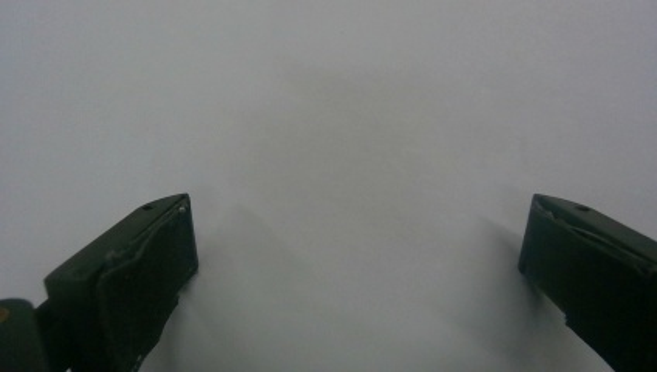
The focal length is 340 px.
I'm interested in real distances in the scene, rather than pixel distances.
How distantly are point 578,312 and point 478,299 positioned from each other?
4.0 centimetres

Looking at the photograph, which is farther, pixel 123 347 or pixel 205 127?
pixel 205 127

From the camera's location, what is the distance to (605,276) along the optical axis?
64 millimetres

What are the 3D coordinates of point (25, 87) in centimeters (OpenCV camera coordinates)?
(-12.0, -3.9, 13.3)

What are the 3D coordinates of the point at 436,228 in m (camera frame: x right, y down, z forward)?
(0.038, 0.015, 0.117)

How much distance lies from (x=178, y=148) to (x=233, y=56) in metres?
0.044

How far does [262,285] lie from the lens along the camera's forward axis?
0.357ft

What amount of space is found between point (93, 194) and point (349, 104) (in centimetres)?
9.8

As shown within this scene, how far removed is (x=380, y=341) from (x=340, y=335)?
0.013 m

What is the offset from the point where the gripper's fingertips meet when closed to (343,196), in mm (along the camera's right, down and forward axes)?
(-3, -3, 8)

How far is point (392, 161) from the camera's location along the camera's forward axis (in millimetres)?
125

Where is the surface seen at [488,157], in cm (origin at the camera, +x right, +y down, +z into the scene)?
(6.0, -1.1, 12.6)

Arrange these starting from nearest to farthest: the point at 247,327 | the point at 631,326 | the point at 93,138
the point at 631,326, the point at 247,327, the point at 93,138

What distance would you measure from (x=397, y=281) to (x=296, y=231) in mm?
37

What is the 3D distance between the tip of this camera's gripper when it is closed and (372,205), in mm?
10

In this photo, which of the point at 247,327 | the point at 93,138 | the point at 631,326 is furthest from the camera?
the point at 93,138

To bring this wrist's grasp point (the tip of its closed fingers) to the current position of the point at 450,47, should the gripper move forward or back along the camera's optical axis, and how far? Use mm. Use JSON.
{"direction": "forward", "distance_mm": 25}

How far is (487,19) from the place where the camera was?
14.5 cm

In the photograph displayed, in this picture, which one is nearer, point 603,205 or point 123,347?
point 123,347

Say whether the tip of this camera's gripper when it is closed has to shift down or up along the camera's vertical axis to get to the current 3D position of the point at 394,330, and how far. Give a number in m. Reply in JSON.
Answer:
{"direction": "down", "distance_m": 0.039}

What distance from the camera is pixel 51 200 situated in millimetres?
117

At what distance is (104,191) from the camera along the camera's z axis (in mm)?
118

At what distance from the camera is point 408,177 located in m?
0.123

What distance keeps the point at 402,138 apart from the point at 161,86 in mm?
97

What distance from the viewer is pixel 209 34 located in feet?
0.464

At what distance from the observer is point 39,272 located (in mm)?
108

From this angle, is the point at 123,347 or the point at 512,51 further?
the point at 512,51
